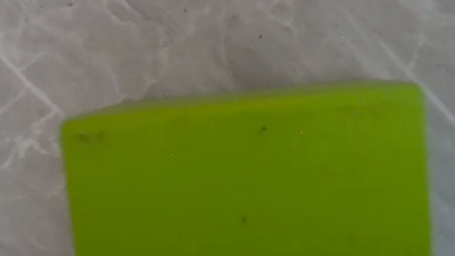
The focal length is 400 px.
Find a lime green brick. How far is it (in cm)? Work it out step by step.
Location: (262, 186)
Opposite edges: (69, 206), (426, 169)
Size in pixels = √((426 − 69)² + (206 − 169)²) = 359 px
Real size ≈ 5.9 cm
Depth = focal length × real size ÷ size in pixels = 400 × 5.9 ÷ 359 = 6.6 cm
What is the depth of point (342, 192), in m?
0.066
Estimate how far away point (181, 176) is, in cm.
6.5
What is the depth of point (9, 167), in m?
0.096
